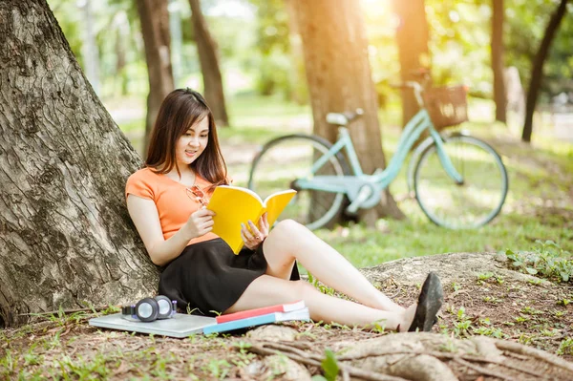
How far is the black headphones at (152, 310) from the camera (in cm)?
330.7
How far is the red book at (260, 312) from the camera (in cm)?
317.6
